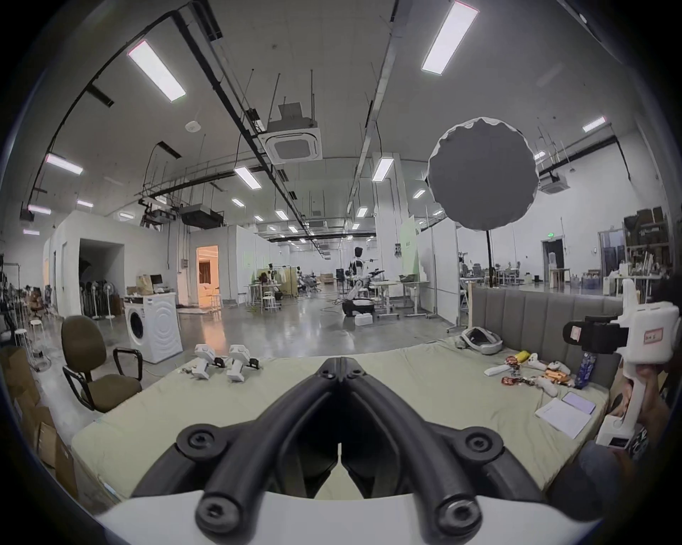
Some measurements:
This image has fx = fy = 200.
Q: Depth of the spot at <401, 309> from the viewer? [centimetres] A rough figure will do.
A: 480
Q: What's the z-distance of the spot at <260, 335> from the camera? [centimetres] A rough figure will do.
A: 336
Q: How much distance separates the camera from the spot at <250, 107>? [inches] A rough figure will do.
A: 141
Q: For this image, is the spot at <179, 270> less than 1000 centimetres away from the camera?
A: Yes
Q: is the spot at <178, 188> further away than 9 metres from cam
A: No
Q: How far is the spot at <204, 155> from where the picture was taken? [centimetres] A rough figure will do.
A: 476
